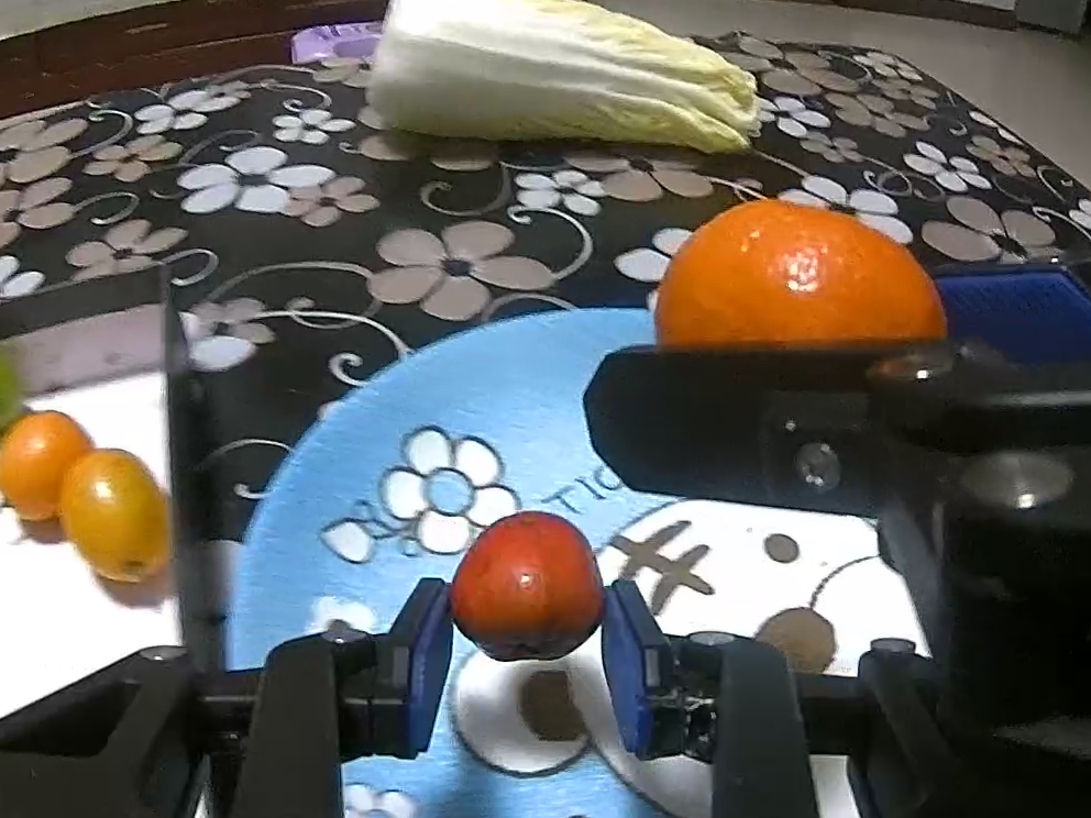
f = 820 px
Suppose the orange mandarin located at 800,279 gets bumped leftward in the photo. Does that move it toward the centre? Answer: yes
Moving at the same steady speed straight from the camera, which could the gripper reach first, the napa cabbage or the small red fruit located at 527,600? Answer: the small red fruit
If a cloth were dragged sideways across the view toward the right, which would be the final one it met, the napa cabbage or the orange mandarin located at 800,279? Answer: the orange mandarin
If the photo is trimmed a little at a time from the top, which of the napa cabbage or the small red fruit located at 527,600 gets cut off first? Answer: the napa cabbage
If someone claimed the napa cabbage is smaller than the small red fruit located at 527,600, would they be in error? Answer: yes
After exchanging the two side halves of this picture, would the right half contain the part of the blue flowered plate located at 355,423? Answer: yes
